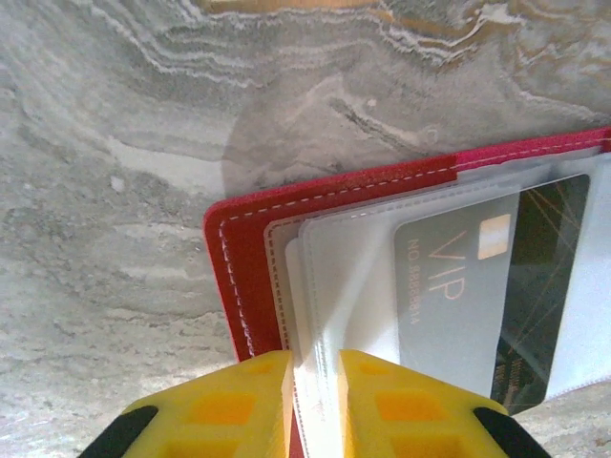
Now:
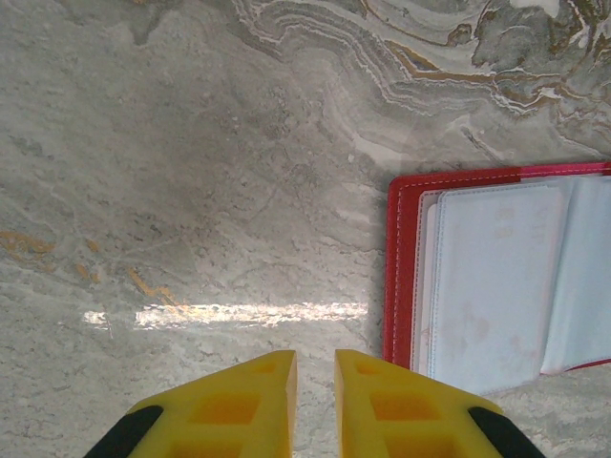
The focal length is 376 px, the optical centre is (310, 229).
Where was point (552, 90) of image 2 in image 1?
[503, 8]
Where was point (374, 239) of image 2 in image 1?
[205, 298]
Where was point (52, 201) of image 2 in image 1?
out of view
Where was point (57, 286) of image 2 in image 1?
out of view
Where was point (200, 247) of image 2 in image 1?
out of view
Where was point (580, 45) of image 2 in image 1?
out of view
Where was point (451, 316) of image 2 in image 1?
hidden
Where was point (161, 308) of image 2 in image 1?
out of view
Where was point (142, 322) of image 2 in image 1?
out of view
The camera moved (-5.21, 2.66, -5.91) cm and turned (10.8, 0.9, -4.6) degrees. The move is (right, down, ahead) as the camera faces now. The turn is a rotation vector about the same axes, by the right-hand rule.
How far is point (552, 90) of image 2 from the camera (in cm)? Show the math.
Match in image 1: (503, 8)
Lens distortion: small
With the camera's turn undone = (503, 8) rotated by (-10.8, -0.9, 4.6) degrees = (493, 110)
Shift in x = 493 − 552 = -59 px
Pixels from centre = 493 − 310 = 183 px
Depth = (focal length × move right − pixels from centre × move ahead) ÷ shift = (376 × (-5.21) − 183 × (-5.91)) ÷ (-59) = (-1958.96 − (-1081.53)) ÷ (-59) = -877.43 ÷ (-59) = 14.9 cm
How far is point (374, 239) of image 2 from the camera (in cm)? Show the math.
Match in image 1: (205, 298)
Lens distortion: small
With the camera's turn undone = (205, 298) rotated by (-10.8, -0.9, 4.6) degrees = (184, 366)
Shift in x = 184 − 374 = -190 px
Pixels from centre = 184 − 310 = -126 px
Depth = (focal length × move right − pixels from centre × move ahead) ÷ shift = (376 × (-5.21) − (-126) × (-5.91)) ÷ (-190) = (-1958.96 − 744.66) ÷ (-190) = -2703.62 ÷ (-190) = 14.2 cm
